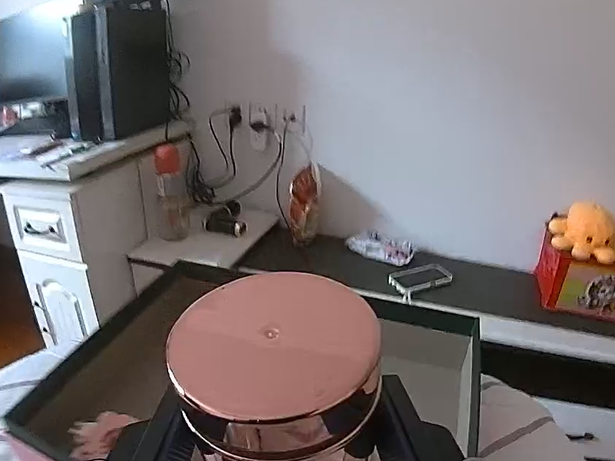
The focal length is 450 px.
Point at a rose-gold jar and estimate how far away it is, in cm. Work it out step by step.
Position in the image: (273, 364)
Opposite edges: (183, 401), (376, 401)
Size in pixels = 376 − 183 = 193 px
Physical size ≈ 3.8 cm
Depth = focal length × physical size ÷ size in pixels = 450 × 3.8 ÷ 193 = 8.9 cm
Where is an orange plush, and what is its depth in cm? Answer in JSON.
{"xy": [586, 231], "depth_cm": 90.3}
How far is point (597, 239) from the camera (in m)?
0.888
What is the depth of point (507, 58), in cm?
95.9
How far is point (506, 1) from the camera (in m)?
0.892
